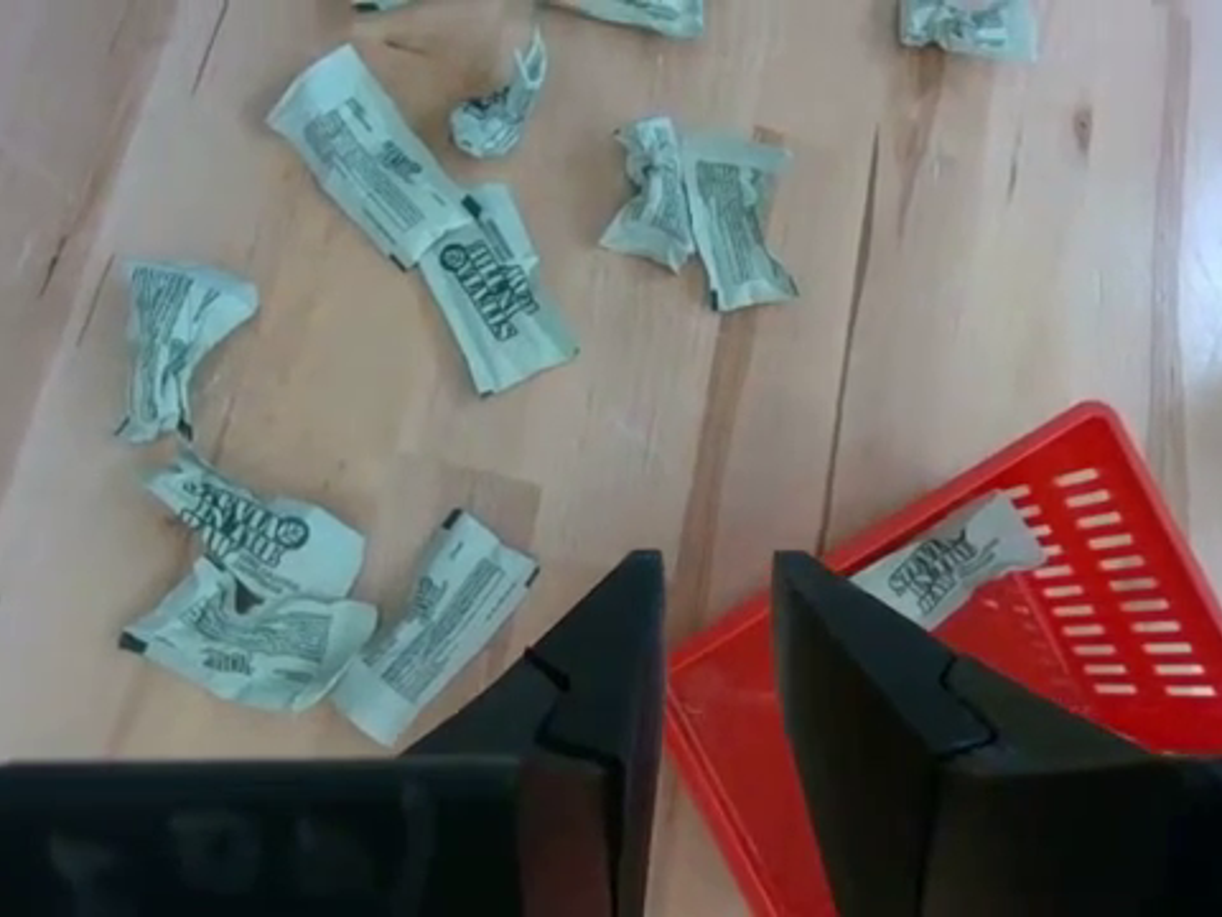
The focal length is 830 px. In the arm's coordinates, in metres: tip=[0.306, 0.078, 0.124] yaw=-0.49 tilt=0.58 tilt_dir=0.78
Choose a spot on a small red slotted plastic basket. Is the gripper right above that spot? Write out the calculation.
Small red slotted plastic basket: pixel (1101, 625)
Going straight down, the gripper lands at: (604, 607)
Gap right in the picture ~ 0.153 m
Gap up in the picture ~ -0.006 m
Picture right, in the arm's axes = (cos(yaw), sin(yaw)) = (cos(-0.49), sin(-0.49)) = (0.882, -0.471)
Picture up, in the arm's axes = (-sin(yaw), cos(yaw)) = (0.471, 0.882)
Move = gap right * picture right + gap up * picture up = 0.153 * (0.882, -0.471) + (-0.006) * (0.471, 0.882) = (0.132, -0.077) m
Target = tip + move = (0.306, 0.078) + (0.132, -0.077) = (0.438, 0.001) m
Length of the move = sqrt(0.132**2 + (-0.077)**2) = 0.153 m
Lined up (within 0.02 m)? 0.153 >= 0.02, so no
